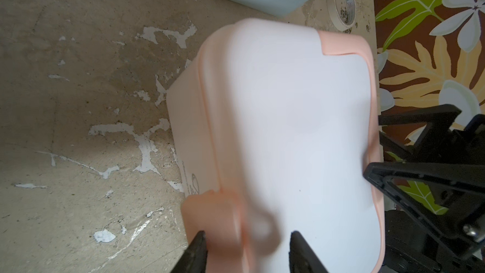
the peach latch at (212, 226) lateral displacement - Left 1.8 centimetres.
